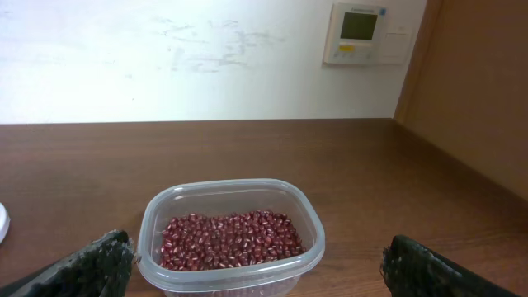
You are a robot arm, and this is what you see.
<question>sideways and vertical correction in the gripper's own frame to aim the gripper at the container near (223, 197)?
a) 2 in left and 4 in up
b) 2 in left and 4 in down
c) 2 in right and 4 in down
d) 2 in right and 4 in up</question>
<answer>b</answer>
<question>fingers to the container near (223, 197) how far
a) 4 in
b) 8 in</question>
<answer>b</answer>
